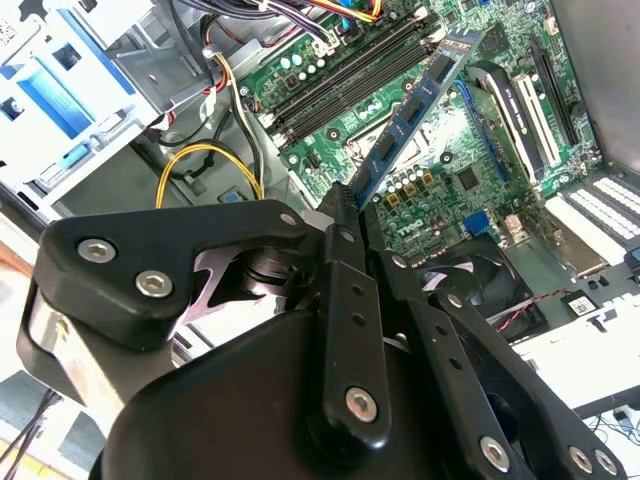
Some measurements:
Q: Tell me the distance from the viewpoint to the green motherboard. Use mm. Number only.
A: 334
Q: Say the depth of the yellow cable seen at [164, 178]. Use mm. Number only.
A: 313
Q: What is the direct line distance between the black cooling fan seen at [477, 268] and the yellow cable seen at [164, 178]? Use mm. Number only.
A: 260
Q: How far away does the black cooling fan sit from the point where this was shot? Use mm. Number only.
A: 317
